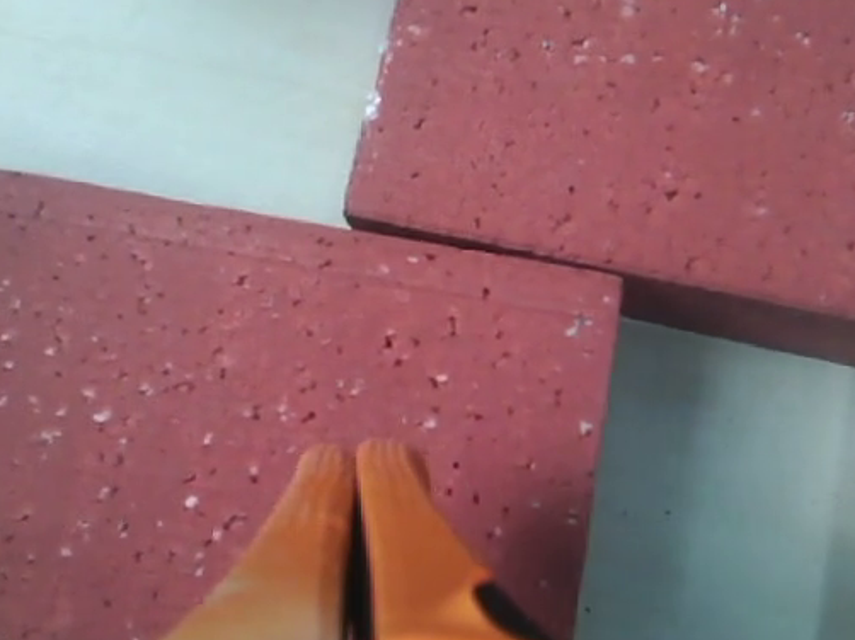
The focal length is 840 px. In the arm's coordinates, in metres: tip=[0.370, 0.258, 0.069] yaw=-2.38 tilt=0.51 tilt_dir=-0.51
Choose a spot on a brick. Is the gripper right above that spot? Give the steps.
Brick: at (80, 378)
Going straight down, the gripper lands at: (387, 482)
Gap right in the image ≈ -0.059 m
Gap up in the image ≈ 0.018 m
Image right, in the arm's axes = (cos(yaw), sin(yaw)) = (cos(-2.38), sin(-2.38)) = (-0.724, -0.690)
Image up, in the arm's axes = (-sin(yaw), cos(yaw)) = (0.690, -0.724)
Move = gap right × image right + gap up × image up = -0.059 × (-0.724, -0.690) + 0.018 × (0.690, -0.724) = (0.055, 0.028) m
New position = tip + move = (0.370, 0.258) + (0.055, 0.028) = (0.425, 0.286) m
Length of the move = √(0.055² + 0.028²) = 0.062 m
Lined up (within 0.02 m)? 0.062 ≥ 0.02, so no
